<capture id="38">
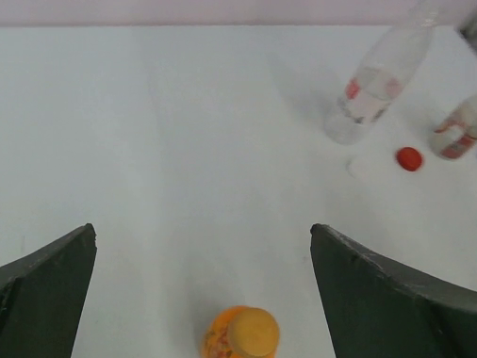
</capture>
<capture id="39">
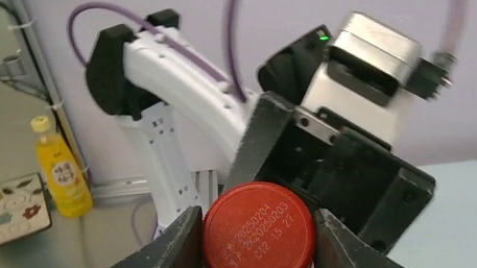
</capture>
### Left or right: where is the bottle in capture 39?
left

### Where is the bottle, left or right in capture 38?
right

